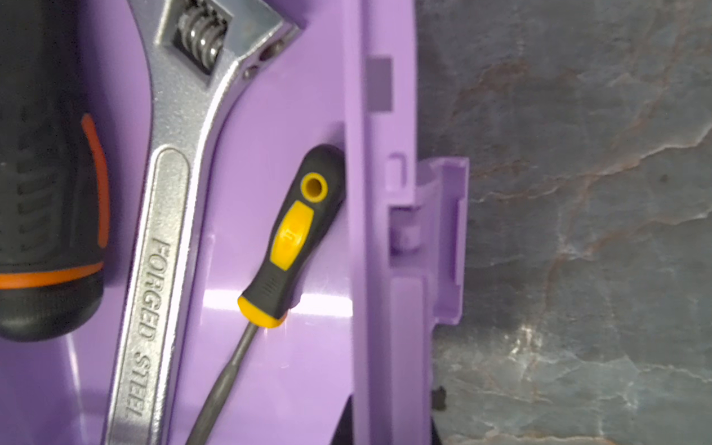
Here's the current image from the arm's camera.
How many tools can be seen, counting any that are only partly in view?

Three tools

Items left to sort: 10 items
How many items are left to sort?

There are 10 items left to sort.

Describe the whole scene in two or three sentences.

An open purple plastic toolbox sits on a grey, marble-like surface with pale and brownish veins. Inside it are a silver adjustable wrench marked "FORGED STEEL", a small black and yellow screwdriver, and a thick black handle with orange trim. A purple latch sticks out from the side of the box.

how far away is the surface at (13, 365) from the camera in this shot

5.3 inches

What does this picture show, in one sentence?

It shows a close view from above of hand tools, including an adjustable wrench and a small screwdriver, in a purple plastic toolbox on a grey veined surface.

